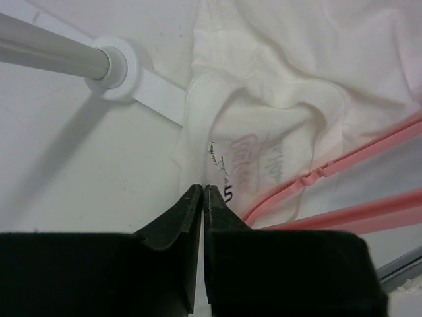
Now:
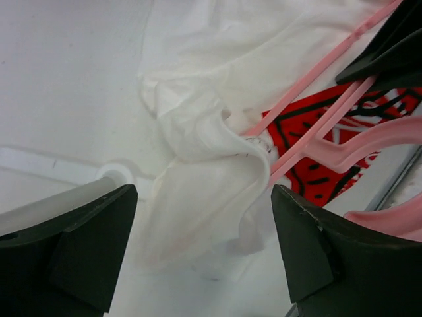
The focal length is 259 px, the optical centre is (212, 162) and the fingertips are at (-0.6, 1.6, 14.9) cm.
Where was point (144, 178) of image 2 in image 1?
[156, 75]
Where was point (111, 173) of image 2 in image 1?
[111, 50]
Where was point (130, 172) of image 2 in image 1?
[138, 59]
